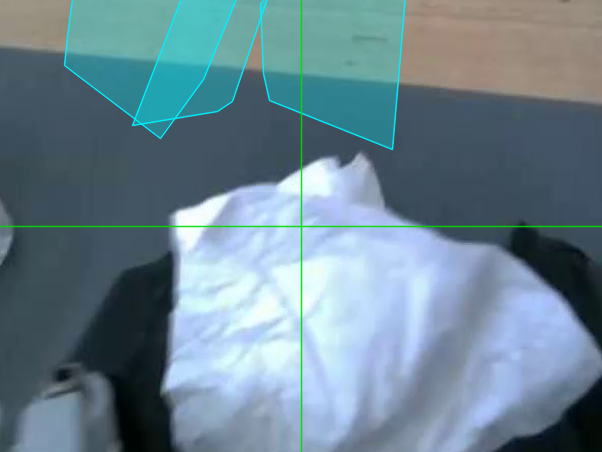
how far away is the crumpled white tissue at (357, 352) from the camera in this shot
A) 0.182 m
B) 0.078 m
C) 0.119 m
B
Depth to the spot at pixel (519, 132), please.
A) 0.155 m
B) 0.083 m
A
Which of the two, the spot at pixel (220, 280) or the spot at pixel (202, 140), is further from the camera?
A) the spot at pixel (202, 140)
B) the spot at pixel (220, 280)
A
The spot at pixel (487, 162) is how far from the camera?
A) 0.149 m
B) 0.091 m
A
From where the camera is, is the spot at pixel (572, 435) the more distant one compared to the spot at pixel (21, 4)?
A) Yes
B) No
B
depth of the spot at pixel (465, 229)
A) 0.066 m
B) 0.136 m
B
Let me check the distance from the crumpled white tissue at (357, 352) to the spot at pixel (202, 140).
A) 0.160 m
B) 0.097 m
B
